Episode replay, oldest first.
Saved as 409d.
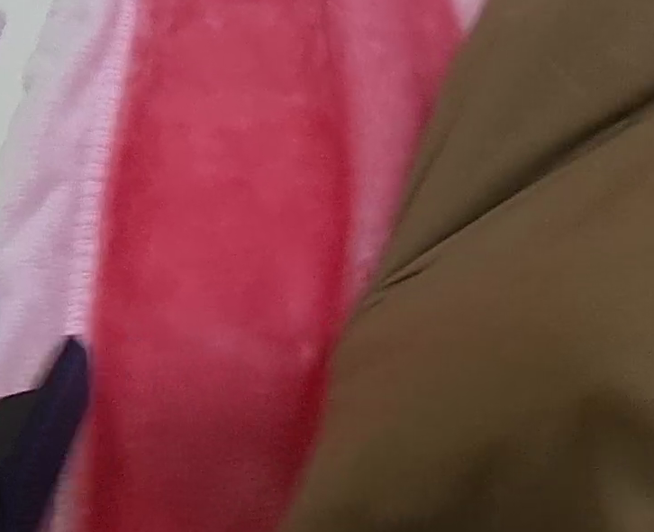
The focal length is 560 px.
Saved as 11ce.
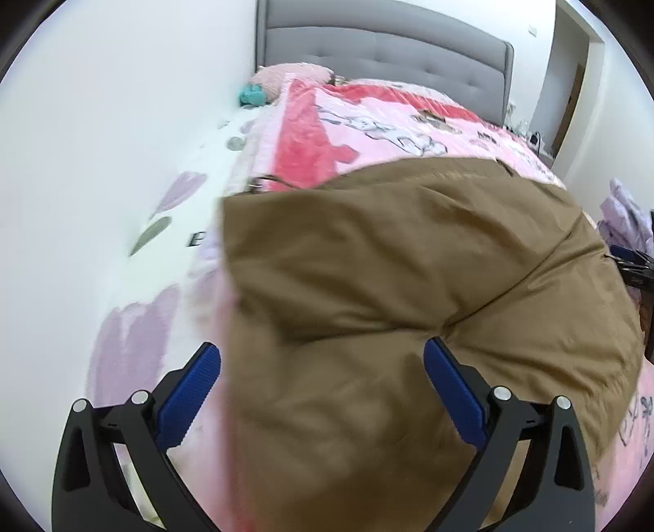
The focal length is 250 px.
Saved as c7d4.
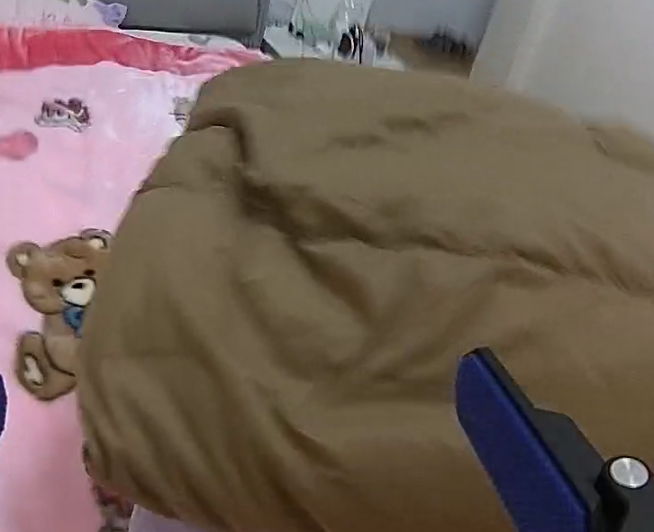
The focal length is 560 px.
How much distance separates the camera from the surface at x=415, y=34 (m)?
Around 2.861 m
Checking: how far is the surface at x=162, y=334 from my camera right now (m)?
Around 0.178 m
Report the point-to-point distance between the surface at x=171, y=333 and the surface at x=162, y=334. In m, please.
Around 0.003 m
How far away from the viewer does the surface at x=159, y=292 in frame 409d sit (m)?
Around 0.147 m
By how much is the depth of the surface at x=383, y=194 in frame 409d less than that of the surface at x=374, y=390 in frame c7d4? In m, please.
0.029 m
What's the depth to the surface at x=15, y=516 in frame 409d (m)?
Around 0.066 m
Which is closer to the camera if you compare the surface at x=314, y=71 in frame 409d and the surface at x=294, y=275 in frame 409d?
The surface at x=294, y=275 in frame 409d
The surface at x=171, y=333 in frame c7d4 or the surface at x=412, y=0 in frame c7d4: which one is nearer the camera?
The surface at x=171, y=333 in frame c7d4
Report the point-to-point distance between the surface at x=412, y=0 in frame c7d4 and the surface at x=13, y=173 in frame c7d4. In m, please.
Around 2.592 m
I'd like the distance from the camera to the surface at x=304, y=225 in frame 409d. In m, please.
Around 0.148 m
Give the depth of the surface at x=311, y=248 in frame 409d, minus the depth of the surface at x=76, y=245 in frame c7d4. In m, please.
-0.419 m
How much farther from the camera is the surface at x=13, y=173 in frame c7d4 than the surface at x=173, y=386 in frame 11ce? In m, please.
0.552 m
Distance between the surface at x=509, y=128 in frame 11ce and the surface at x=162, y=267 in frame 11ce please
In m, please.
Around 2.138 m
